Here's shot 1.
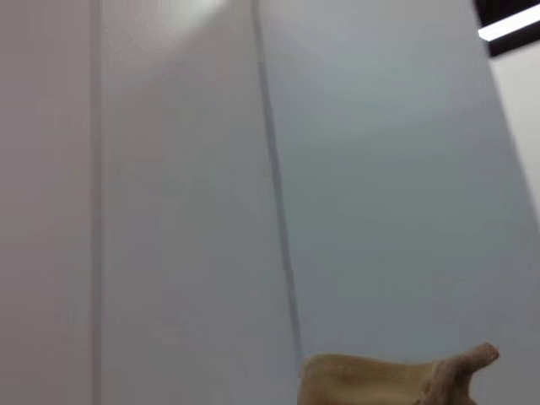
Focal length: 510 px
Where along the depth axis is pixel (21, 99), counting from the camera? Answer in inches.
22.3

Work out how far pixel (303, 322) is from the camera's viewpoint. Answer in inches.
32.7

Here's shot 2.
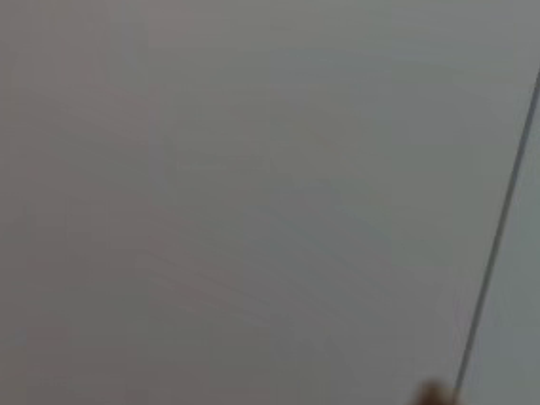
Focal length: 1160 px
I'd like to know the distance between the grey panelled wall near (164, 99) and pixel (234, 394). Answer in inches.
5.0

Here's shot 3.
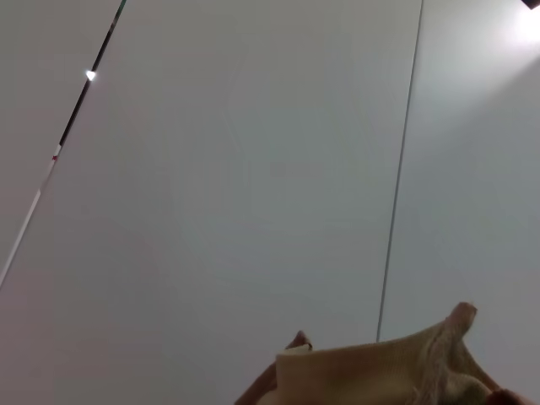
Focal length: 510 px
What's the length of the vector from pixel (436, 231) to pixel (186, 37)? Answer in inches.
16.4

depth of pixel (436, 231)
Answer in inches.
28.0

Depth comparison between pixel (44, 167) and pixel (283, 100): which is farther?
pixel (283, 100)

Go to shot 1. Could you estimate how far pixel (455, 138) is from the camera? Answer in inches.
30.8

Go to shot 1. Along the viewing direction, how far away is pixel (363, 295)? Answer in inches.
31.2

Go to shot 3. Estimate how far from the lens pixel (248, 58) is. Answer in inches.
24.0

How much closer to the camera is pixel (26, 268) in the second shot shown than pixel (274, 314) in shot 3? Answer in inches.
3.6

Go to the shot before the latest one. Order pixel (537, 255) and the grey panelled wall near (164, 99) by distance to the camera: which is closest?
grey panelled wall near (164, 99)

